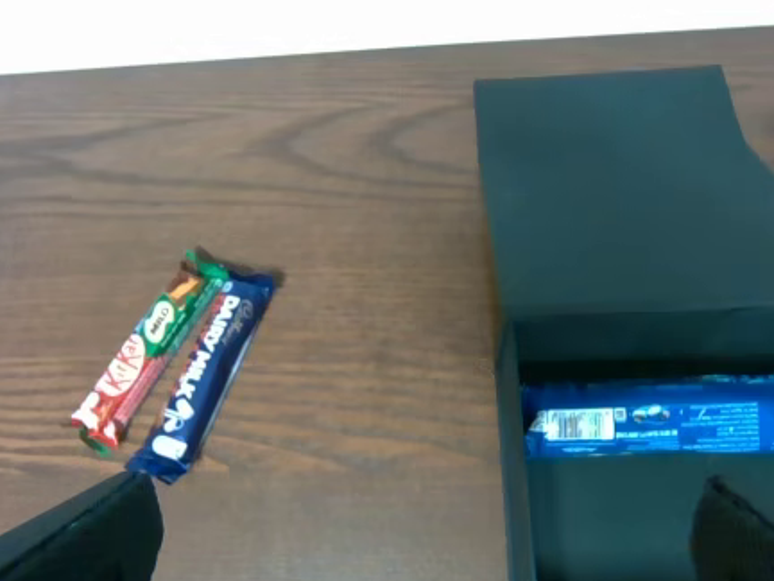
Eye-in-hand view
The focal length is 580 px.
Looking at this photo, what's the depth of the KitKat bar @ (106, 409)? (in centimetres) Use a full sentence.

The distance from the camera to the KitKat bar @ (106, 409) is 36.7 centimetres.

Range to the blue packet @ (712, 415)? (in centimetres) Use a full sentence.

The blue packet @ (712, 415) appears at a camera distance of 31.9 centimetres.

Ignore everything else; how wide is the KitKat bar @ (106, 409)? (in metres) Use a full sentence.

The real width of the KitKat bar @ (106, 409) is roughly 0.030 metres.

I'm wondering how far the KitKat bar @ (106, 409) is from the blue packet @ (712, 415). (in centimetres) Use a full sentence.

The blue packet @ (712, 415) and the KitKat bar @ (106, 409) sit about 36.3 centimetres from each other.

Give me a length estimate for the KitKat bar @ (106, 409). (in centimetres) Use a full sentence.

Physically, the KitKat bar @ (106, 409) is about 13.9 centimetres in length.

